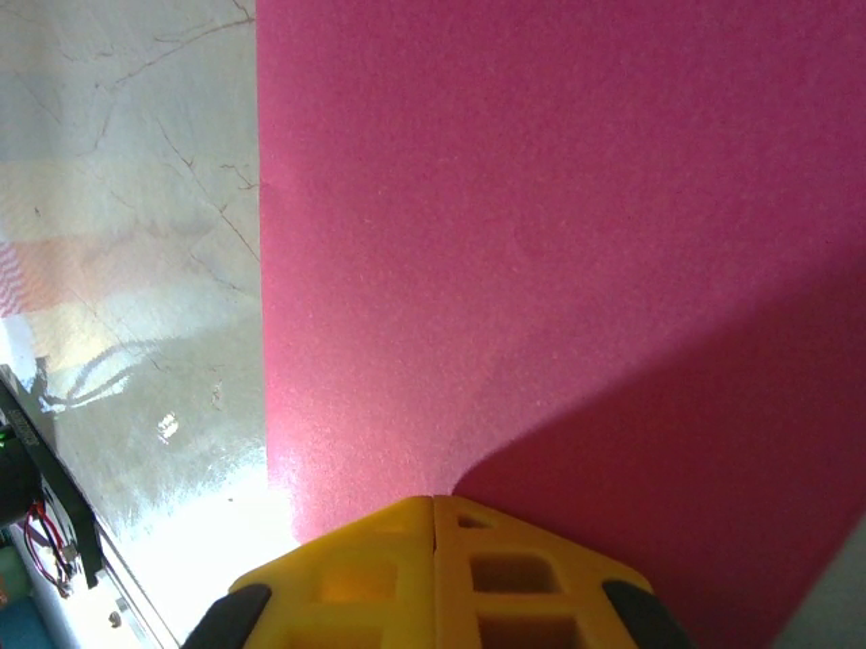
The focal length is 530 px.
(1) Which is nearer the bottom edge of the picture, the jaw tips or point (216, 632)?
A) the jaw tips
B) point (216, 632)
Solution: B) point (216, 632)
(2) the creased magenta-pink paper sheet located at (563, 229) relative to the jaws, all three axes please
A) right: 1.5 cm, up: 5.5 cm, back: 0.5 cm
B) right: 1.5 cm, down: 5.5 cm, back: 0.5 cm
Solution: A) right: 1.5 cm, up: 5.5 cm, back: 0.5 cm
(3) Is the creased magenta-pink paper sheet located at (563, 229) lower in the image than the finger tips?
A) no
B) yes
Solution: A) no
